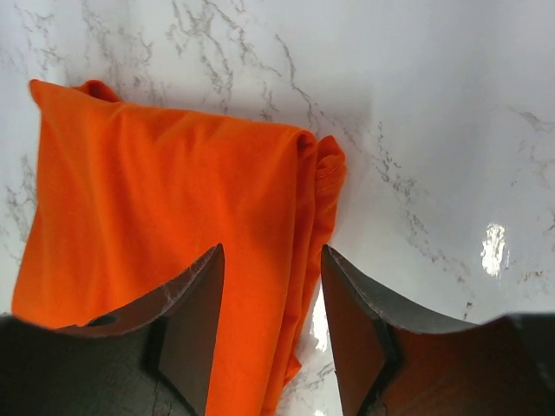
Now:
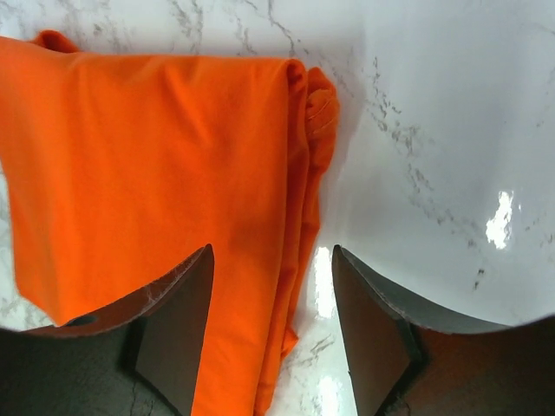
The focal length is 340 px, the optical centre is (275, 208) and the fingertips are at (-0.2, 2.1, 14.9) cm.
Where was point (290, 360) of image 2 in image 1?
[297, 382]
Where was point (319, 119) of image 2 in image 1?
[328, 179]
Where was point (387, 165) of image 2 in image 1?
[388, 211]
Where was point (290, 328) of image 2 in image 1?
[294, 356]
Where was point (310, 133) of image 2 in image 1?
[318, 189]
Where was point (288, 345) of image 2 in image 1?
[291, 372]
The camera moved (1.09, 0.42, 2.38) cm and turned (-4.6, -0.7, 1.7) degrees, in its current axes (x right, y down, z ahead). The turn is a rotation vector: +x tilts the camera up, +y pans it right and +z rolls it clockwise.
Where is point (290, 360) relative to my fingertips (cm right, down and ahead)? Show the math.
Match in image 1: (297, 382)
Lens distortion: small
Without the rotation = (297, 382) rotated by (4.6, 0.7, -1.7) degrees = (305, 348)
Disparity in x = 305 - 290 = 15 px
Pixels from centre = 305 - 275 = 30 px
Depth = (focal length · move right - pixels from centre · move ahead) / disparity = (340 · 1.09 - 30 · 2.38) / 15 = (370.6 - 71.4) / 15 = 299.2 / 15 = 19.9 cm
Right of the camera = (x - centre x) · depth / focal length = (290 - 275) · 19.9 / 340 = 0.9 cm
Down from the camera = (y - centre y) · depth / focal length = (360 - 208) · 19.9 / 340 = 8.9 cm
From the fingertips = (right, down, depth) - fingertips = (0.9, 8.9, 19.9) - (-0.2, 2.1, 14.9) = (1.1, 6.8, 5.0) cm
Between the fingers? no
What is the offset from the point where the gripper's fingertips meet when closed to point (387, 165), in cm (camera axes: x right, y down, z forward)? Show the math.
Match in image 1: (388, 211)
Lens distortion: small
Without the rotation = (388, 211) rotated by (4.6, 0.7, -1.7) degrees = (393, 180)
Disparity in y = 180 - 165 = 15 px
Pixels from centre = 180 - 208 = -28 px
Depth = (focal length · move down - pixels from centre · move ahead) / disparity = (340 · 0.42 - (-28) · 2.38) / 15 = (142.8 - (-66.64)) / 15 = 209.44 / 15 = 14.0 cm
Right of the camera = (x - centre x) · depth / focal length = (387 - 275) · 14.0 / 340 = 4.6 cm
Down from the camera = (y - centre y) · depth / focal length = (165 - 208) · 14.0 / 340 = -1.8 cm
From the fingertips = (right, down, depth) - fingertips = (4.6, -1.8, 14.0) - (-0.2, 2.1, 14.9) = (4.8, -3.9, -0.9) cm
Between the fingers? no
